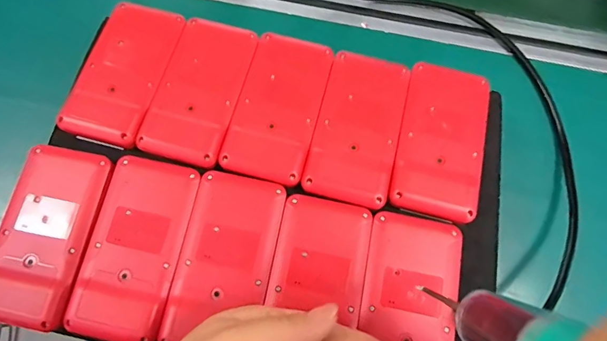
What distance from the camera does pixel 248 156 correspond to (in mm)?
291

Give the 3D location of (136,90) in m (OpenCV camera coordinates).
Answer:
(-0.128, -0.061, 0.303)

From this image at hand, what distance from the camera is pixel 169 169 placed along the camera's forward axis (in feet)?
0.95

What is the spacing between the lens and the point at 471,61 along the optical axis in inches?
16.60

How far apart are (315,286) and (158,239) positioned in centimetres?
11.0

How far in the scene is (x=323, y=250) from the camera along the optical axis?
277mm

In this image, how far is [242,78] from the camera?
1.030ft

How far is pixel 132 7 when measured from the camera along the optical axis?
32.4cm

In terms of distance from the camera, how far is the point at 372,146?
301mm

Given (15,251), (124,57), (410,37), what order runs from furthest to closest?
1. (410,37)
2. (124,57)
3. (15,251)

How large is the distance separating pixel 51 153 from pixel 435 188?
279 mm

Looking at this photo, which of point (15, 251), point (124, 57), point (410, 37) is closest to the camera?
point (15, 251)

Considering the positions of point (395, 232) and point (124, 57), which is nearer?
point (395, 232)

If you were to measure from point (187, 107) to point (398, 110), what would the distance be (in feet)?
0.53

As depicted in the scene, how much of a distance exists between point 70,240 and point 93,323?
0.189 ft

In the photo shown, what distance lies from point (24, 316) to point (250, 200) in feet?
0.53

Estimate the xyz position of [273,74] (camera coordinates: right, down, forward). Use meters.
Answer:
(-0.024, -0.076, 0.316)

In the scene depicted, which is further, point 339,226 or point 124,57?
point 124,57

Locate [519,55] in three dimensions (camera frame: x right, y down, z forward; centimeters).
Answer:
(21.9, -11.7, 41.4)

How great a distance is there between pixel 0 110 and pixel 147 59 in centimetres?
51.4

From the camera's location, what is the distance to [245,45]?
0.32 metres

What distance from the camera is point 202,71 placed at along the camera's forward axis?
1.028ft
